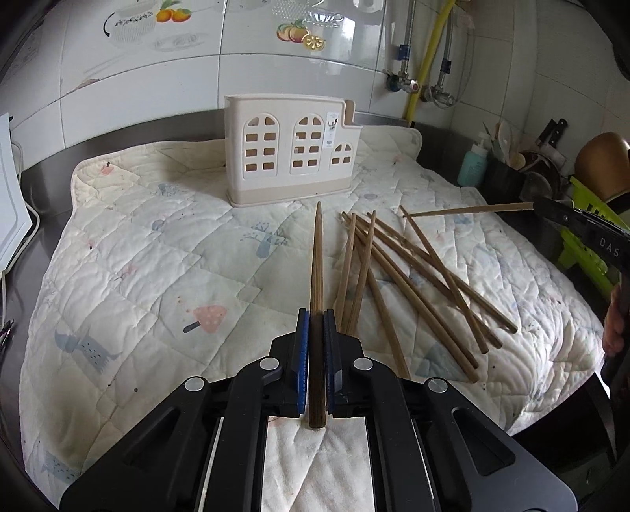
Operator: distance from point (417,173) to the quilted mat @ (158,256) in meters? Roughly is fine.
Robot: 0.53
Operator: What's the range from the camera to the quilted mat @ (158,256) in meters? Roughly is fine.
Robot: 0.21
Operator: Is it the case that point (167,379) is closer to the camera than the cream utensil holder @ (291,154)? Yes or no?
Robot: Yes.
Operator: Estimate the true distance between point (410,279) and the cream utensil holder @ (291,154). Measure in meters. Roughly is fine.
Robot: 0.21
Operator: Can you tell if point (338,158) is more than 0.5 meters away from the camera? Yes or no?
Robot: No.
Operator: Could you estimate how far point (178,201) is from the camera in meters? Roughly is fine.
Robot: 0.30
